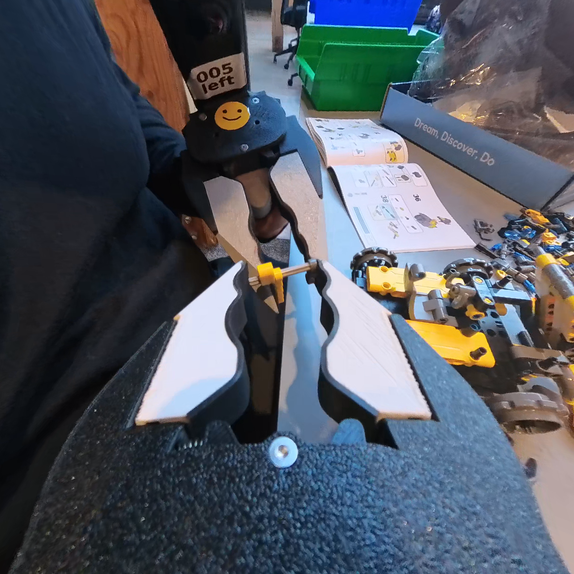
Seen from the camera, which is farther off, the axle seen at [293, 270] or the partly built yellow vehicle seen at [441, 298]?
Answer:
partly built yellow vehicle
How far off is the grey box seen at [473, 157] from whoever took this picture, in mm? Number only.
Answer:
369
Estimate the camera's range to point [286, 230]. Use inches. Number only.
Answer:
42.5
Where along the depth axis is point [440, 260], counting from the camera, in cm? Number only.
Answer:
26.6
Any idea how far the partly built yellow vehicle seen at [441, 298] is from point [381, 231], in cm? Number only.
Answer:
13.8
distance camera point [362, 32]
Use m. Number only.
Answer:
0.583
